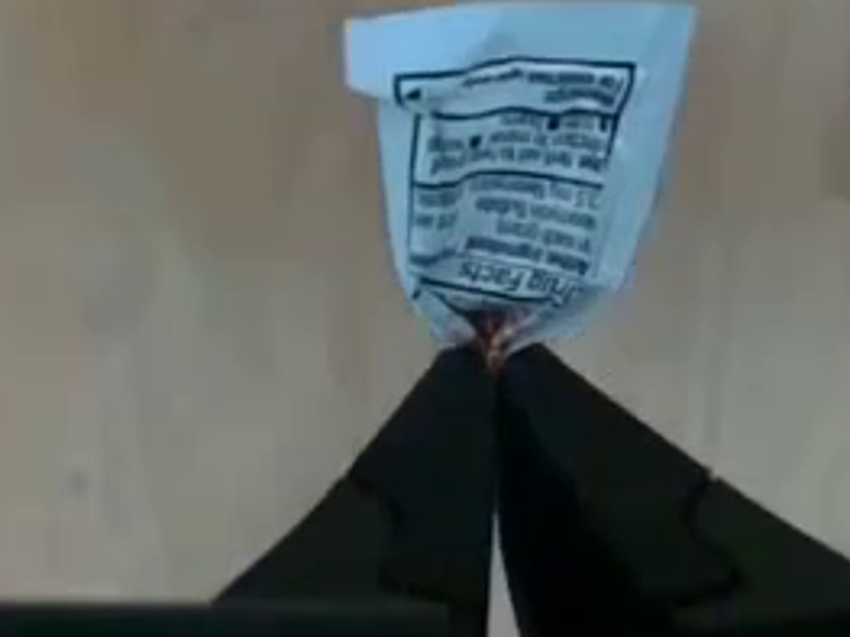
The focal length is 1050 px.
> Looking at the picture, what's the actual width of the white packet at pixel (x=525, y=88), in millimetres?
27 millimetres
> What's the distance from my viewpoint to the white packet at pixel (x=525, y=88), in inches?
3.9 inches
